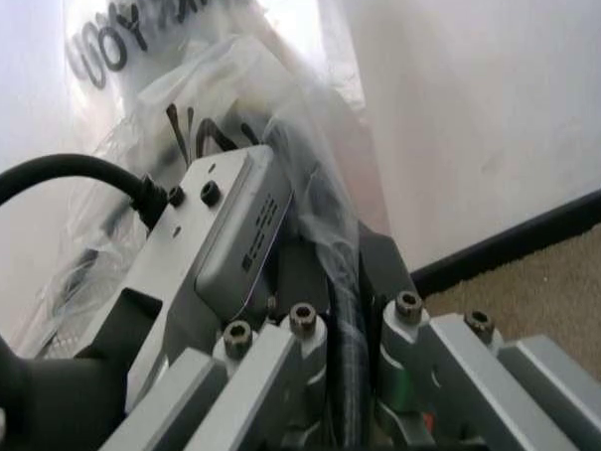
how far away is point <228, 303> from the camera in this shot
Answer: Looking through the camera, point <228, 303> is about 11.7 centimeters away.
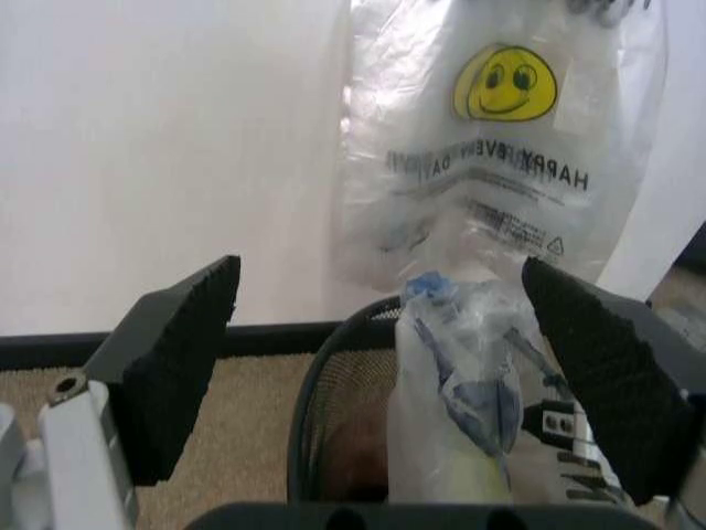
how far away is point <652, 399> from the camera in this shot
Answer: Looking through the camera, point <652, 399> is about 7.5 centimeters away.
